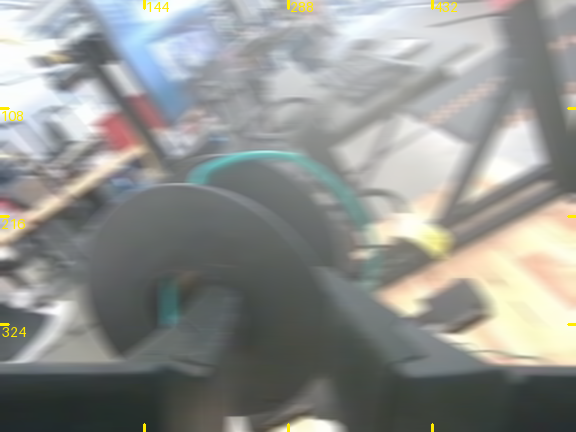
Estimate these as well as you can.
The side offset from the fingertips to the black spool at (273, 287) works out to 4 millimeters left.
